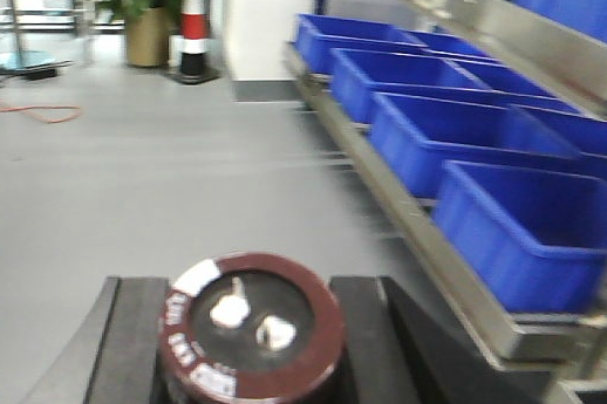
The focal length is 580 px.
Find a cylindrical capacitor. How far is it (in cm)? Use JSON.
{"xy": [252, 329], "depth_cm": 10.1}
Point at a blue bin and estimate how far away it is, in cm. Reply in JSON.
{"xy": [523, 261], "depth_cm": 110.5}
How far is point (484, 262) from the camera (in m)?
1.213
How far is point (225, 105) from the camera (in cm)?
269.4
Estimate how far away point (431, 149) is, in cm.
144.2
